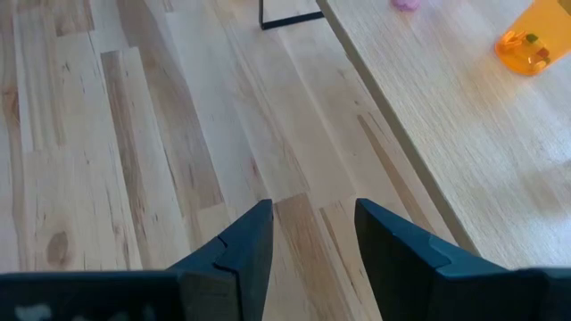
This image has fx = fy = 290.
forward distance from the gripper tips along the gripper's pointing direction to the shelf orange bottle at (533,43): 12.3cm
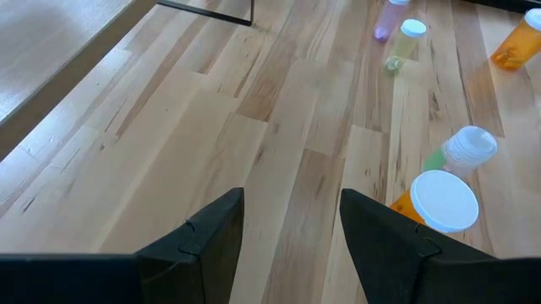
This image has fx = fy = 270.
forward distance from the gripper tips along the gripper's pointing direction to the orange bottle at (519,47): 28.8cm
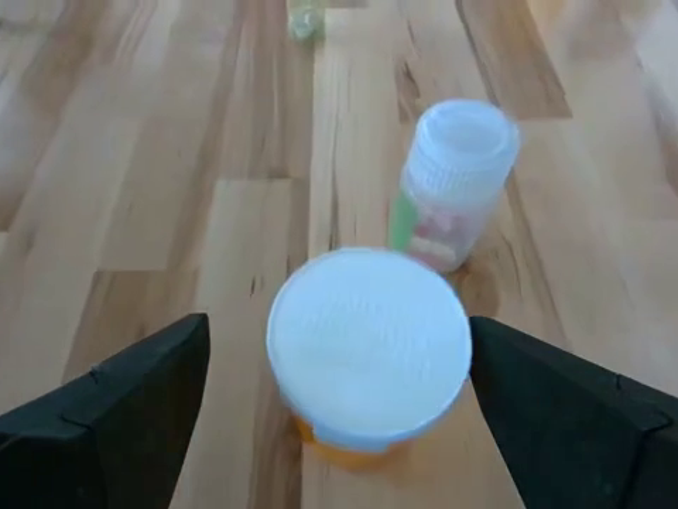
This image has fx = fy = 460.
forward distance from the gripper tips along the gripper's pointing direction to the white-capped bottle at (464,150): 4.2cm
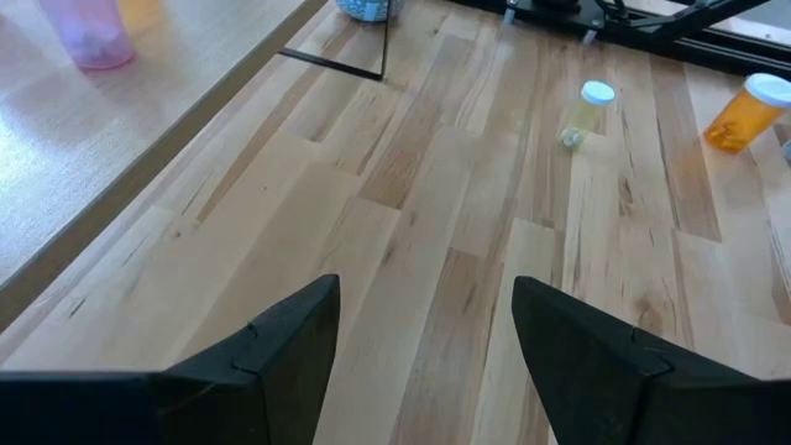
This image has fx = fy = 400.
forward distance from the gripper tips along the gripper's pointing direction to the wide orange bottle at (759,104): 28.8cm
